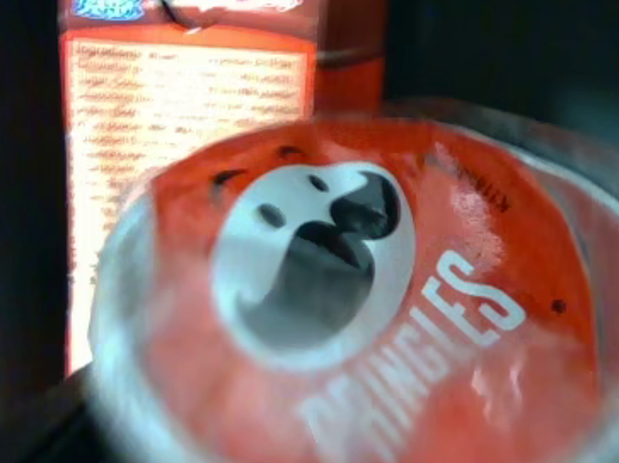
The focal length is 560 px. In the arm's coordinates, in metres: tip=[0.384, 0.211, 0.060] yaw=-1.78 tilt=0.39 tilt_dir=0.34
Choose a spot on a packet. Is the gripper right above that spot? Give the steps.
Packet: at (222, 26)
Spot straight below the gripper: (417, 253)
Offset right in the image ≈ -0.036 m
Offset up in the image ≈ 0.060 m
Image right, in the arm's axes = (cos(yaw), sin(yaw)) = (cos(-1.78), sin(-1.78)) = (-0.208, -0.978)
Image up, in the arm's axes = (-sin(yaw), cos(yaw)) = (0.978, -0.208)
Move = offset right * image right + offset up * image up = -0.036 * (-0.208, -0.978) + 0.060 * (0.978, -0.208) = (0.066, 0.023) m
Goal = tip + move = (0.384, 0.211) + (0.066, 0.023) = (0.450, 0.234) m
Distance to move = sqrt(0.066^2 + 0.023^2) = 0.070 m
Lined up (within 0.02 m)? 0.070 >= 0.02, so no
